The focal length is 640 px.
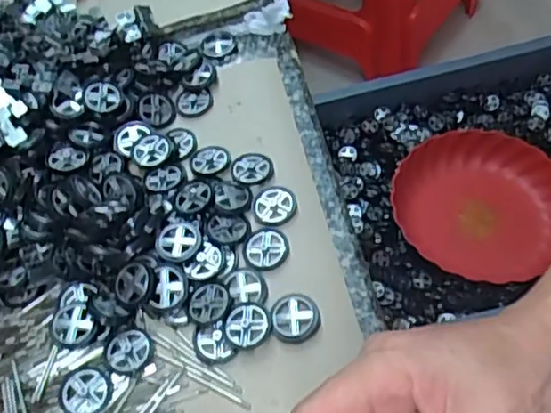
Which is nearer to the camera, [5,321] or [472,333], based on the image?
[472,333]

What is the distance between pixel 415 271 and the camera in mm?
832

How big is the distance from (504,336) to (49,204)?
27.7cm

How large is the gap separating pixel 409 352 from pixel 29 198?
26.7 cm

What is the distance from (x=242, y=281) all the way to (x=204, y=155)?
10.4 cm

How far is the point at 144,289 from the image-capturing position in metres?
0.363

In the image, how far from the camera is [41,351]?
0.362 metres

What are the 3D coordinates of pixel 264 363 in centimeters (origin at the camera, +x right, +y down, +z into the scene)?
(-0.6, 8.5, 34.4)

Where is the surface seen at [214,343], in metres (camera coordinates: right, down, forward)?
(-0.033, 0.075, 0.353)

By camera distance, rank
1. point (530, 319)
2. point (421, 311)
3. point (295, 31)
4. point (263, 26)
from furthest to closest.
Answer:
point (295, 31) → point (421, 311) → point (263, 26) → point (530, 319)

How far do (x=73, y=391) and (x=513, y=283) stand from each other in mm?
601

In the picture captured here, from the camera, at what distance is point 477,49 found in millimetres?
1549

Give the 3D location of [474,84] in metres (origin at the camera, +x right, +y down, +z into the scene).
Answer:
(0.298, -0.184, 0.960)

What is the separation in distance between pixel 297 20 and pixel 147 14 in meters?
0.886

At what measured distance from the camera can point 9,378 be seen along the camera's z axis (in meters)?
0.356

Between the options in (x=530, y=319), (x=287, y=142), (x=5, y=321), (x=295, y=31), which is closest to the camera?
(x=530, y=319)

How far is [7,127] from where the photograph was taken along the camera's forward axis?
1.380 feet

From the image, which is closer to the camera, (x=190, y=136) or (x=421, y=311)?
(x=190, y=136)

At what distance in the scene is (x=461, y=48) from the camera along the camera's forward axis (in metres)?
1.525

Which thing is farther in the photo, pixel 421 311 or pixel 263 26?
pixel 421 311

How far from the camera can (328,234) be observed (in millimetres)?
385

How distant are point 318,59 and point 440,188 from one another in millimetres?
613

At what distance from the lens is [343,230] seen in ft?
1.271
